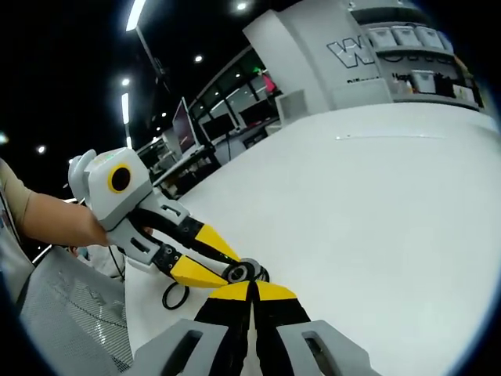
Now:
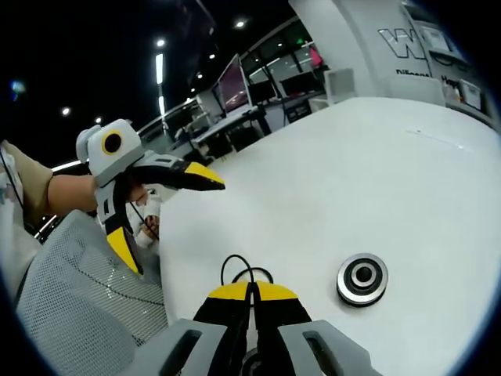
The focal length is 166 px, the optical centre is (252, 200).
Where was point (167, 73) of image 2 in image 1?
[132, 112]
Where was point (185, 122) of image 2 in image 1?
[152, 162]
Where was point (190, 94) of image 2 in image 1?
[156, 133]
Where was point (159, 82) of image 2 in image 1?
[125, 122]
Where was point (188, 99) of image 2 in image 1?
[154, 138]
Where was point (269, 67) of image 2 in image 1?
[229, 99]
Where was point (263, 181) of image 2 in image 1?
[199, 214]
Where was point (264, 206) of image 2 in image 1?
hidden
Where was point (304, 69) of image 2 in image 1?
[261, 97]
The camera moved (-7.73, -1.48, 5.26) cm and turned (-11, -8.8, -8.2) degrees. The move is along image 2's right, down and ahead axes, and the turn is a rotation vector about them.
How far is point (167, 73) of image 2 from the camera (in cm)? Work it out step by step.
Same point in image 1: (132, 112)
Lens distortion: too large to triangulate
Estimated depth ≈ 232.2 cm
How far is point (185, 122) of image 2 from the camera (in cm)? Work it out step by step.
Same point in image 1: (152, 162)
Lens distortion: too large to triangulate
Estimated depth ≈ 263.8 cm
